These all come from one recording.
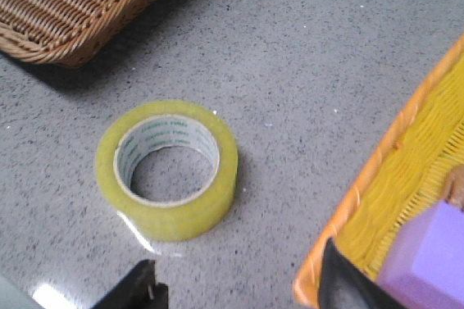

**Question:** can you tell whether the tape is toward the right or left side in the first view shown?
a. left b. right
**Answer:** a.

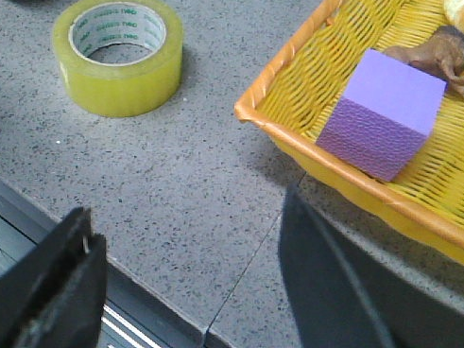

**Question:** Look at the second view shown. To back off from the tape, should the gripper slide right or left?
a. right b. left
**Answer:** a.

